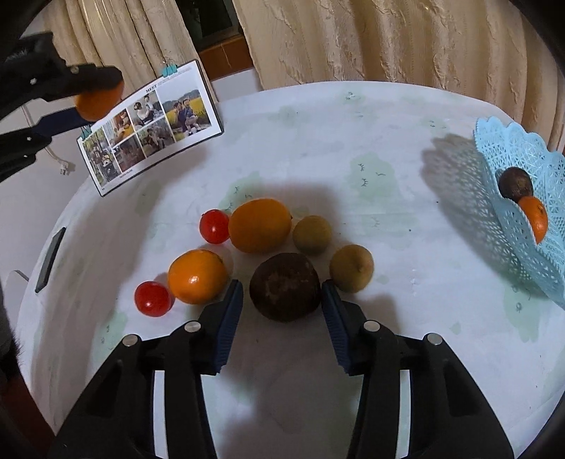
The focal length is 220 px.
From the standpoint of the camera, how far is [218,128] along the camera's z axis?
0.31 meters

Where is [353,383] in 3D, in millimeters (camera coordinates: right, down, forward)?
(38, 79, 88)

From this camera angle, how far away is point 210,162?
0.26 metres

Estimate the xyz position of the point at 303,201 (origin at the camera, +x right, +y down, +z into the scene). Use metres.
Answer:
(0.019, -0.025, 0.177)

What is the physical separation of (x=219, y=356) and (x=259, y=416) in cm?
5.8

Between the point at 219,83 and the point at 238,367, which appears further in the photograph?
the point at 219,83

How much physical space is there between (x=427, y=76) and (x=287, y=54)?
0.39m

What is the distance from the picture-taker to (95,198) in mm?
350

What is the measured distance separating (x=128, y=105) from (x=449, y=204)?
1.516 ft

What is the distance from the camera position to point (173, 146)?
1.035ft

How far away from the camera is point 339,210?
16.2 cm

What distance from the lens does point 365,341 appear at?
0.230 feet

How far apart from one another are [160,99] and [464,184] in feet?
1.40

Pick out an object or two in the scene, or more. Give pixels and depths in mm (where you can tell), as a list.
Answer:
- dark phone (51, 260)
- light blue lattice basket (523, 247)
- small orange (535, 218)
- dark brown round fruit (284, 291): 108 mm

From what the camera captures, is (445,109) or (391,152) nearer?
(391,152)

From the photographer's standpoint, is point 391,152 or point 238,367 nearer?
point 238,367

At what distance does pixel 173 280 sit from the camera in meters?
0.13

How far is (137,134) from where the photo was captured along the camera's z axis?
0.29 m
